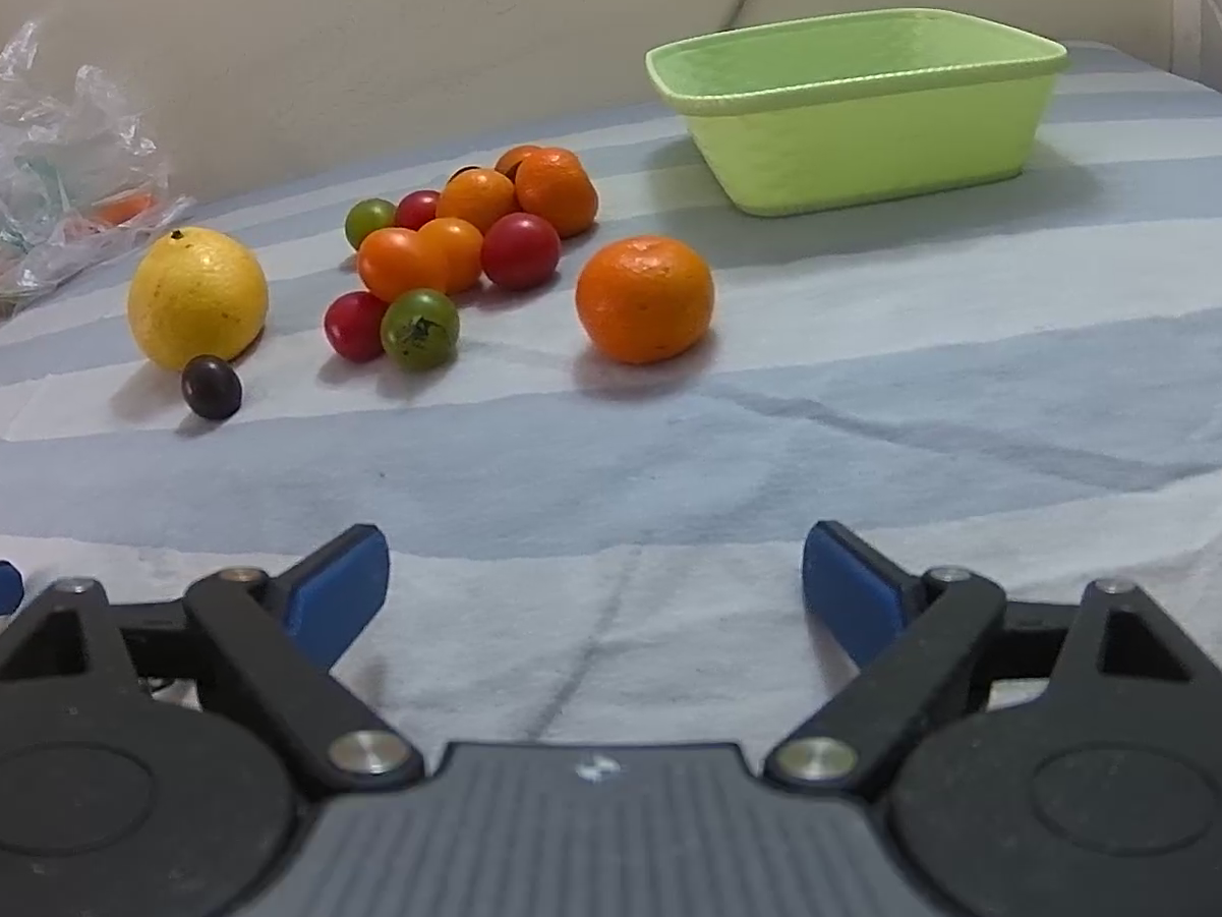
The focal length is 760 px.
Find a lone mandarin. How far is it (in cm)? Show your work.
Position in the image: (644, 298)
Edges: (580, 321), (712, 277)
Span in pixels = √((712 − 580)² + (321 − 277)²) = 139 px
Actual span ≈ 4.1 cm
Depth = focal length × actual span / span in pixels = 760 × 4.1 / 139 = 22.4 cm
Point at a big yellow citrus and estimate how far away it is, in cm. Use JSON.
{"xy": [196, 296], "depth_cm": 27.3}
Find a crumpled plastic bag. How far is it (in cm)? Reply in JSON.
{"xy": [52, 161], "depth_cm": 52.8}
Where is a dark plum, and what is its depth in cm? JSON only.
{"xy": [212, 388], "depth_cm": 25.3}
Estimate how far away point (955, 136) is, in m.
0.254
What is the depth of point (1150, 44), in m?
0.455
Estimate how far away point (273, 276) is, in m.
0.372
